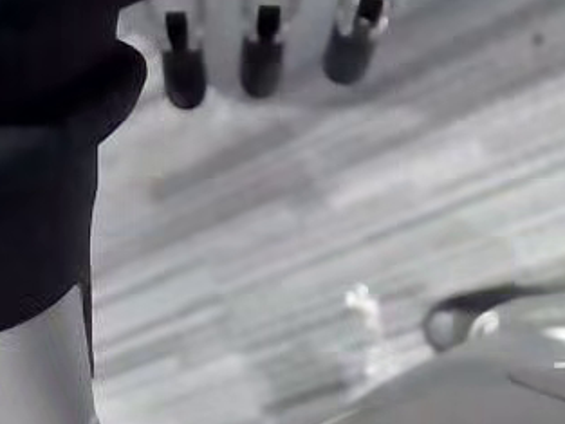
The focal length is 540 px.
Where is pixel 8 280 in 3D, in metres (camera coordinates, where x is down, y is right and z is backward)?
(0.008, -0.033, -0.064)

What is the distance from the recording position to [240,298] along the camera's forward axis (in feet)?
1.99

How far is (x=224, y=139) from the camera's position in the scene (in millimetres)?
615

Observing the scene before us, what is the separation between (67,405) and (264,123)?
533 mm

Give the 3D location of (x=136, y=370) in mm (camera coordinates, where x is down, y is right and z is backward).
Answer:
(186, -173, -651)

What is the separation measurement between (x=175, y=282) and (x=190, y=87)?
0.49 metres

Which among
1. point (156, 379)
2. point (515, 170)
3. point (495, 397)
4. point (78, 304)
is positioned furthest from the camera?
point (156, 379)

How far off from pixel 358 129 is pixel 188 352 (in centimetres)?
31.5

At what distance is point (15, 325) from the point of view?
6.9 cm

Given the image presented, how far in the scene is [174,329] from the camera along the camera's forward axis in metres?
0.63

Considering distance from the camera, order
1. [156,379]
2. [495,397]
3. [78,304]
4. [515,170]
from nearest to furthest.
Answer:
[78,304]
[495,397]
[515,170]
[156,379]

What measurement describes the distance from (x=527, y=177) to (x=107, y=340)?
0.50 metres

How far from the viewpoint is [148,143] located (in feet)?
2.12

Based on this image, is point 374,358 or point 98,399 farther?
point 98,399

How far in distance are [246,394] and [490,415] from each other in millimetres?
518

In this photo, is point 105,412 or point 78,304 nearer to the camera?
point 78,304

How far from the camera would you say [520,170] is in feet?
1.69

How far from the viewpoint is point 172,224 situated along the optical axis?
2.085 ft

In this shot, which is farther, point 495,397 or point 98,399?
point 98,399

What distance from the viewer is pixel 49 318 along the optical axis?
7.3cm

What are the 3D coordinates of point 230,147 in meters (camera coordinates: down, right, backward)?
(-0.074, -0.060, -0.612)

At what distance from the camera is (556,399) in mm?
137

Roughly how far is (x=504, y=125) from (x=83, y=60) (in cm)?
52.1
